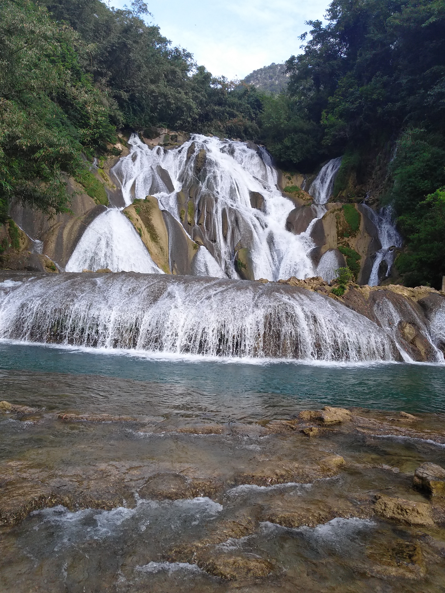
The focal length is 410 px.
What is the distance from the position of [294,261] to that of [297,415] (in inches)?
680

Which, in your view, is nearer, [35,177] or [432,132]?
[35,177]

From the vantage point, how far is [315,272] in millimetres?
22170

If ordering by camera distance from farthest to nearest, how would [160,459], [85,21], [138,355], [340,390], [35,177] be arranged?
[85,21] > [35,177] > [138,355] > [340,390] > [160,459]

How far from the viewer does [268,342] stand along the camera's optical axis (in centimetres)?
1183

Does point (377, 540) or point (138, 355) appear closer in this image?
point (377, 540)

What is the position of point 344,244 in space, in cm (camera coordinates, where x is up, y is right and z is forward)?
(299, 700, 2336)

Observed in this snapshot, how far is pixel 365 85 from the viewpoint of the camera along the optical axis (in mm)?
28136

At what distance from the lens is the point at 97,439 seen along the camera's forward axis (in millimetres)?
4415

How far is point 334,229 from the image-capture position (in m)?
23.9

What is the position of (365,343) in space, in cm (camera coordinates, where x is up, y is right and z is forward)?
(-137, 425, 1219)

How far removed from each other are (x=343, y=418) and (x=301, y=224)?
2031cm

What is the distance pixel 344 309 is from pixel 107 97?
24.7 m

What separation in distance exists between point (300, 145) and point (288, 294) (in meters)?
23.0

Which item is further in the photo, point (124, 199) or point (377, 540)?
point (124, 199)

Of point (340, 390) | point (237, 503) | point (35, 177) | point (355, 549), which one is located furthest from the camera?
point (35, 177)

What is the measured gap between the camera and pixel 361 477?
3.69m

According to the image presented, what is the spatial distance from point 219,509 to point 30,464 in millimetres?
1714

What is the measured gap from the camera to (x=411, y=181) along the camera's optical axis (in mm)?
20999

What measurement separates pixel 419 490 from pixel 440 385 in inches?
244

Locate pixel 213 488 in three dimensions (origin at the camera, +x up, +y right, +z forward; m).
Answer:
(-1.54, -0.07, 3.41)

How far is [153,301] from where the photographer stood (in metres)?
12.5

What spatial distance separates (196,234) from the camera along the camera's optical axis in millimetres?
22621
